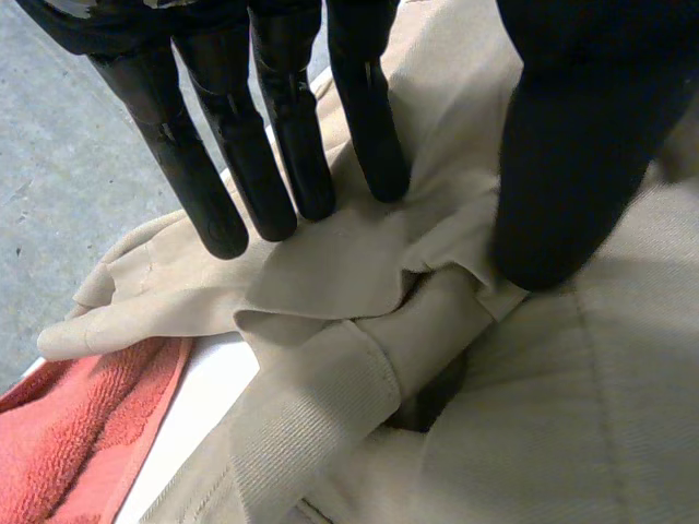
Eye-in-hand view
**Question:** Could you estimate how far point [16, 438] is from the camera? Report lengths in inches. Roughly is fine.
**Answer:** About 8 inches

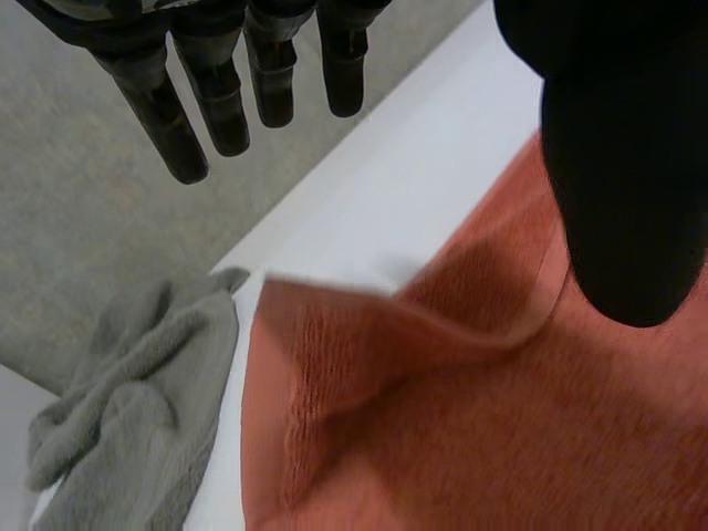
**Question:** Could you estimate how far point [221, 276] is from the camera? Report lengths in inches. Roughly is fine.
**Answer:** About 19 inches

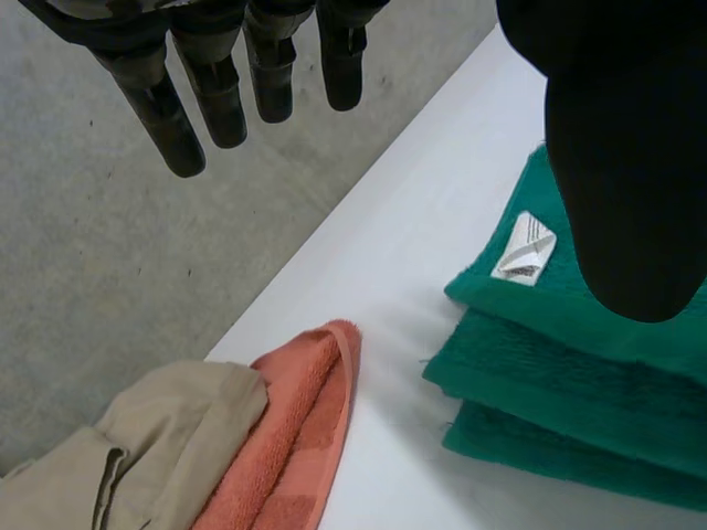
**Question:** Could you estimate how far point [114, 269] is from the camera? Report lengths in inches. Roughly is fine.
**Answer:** About 23 inches

